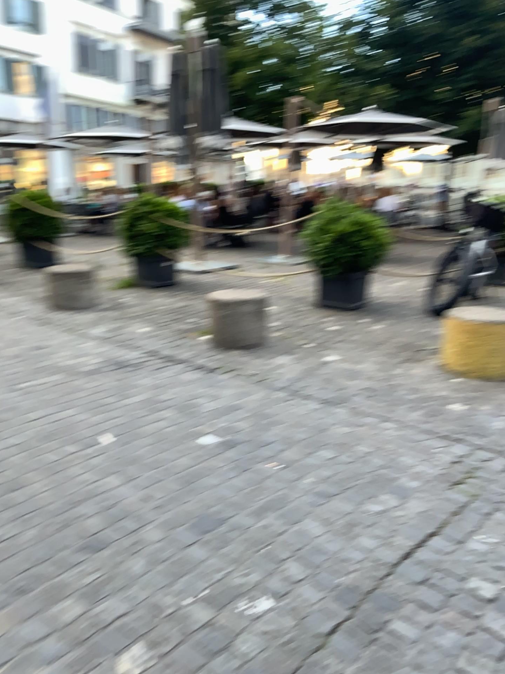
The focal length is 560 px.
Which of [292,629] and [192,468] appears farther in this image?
[192,468]

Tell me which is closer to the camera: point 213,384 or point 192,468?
point 192,468

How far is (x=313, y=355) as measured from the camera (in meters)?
4.30

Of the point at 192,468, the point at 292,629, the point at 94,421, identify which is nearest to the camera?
the point at 292,629

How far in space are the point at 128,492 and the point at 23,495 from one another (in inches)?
17.5

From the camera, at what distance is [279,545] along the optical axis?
2045 millimetres

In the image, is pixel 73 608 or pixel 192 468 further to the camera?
pixel 192 468

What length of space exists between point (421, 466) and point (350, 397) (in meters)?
1.02

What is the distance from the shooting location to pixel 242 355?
14.4 ft

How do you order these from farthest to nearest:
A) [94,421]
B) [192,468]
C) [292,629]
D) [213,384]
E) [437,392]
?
1. [213,384]
2. [437,392]
3. [94,421]
4. [192,468]
5. [292,629]

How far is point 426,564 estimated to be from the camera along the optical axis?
1940 millimetres

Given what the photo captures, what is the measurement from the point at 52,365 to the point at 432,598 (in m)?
3.06

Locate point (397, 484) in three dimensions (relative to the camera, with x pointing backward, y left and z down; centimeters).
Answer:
(-247, -63, 64)

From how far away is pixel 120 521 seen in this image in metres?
2.17

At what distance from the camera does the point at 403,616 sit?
1707 millimetres

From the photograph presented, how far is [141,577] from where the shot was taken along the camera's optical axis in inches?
73.7

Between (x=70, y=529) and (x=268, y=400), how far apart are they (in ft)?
5.44

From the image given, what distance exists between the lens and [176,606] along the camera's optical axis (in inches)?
68.5

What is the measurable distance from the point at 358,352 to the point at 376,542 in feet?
7.74

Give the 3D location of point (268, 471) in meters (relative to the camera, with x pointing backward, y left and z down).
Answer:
(-2.59, -0.07, 0.62)

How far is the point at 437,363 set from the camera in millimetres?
4095

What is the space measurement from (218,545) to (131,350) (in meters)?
2.75

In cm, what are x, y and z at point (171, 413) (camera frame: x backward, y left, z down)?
(-328, 47, 44)
